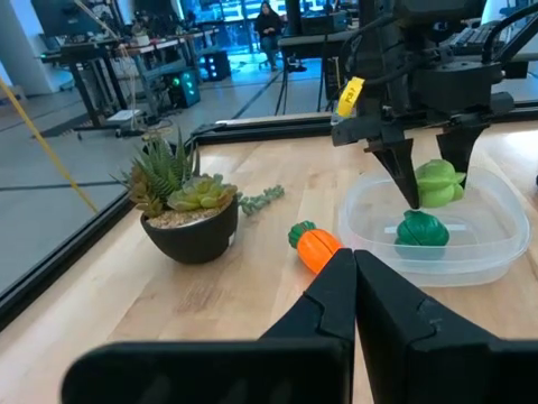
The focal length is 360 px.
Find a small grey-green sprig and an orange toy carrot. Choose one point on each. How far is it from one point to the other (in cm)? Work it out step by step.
Small grey-green sprig: pixel (251, 203), depth ≈ 48.5 cm
Orange toy carrot: pixel (312, 240), depth ≈ 35.1 cm
Offset in the image plane ≈ 9.2 cm
Depth offset = 48.5 − 35.1 = 13.4 cm
Distance = √(offset in the image plane² + depth offset²) = √(9.2² + 13.4²) = 16.3 cm
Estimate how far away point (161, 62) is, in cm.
443.2
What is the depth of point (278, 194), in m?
0.518
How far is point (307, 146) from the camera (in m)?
0.689
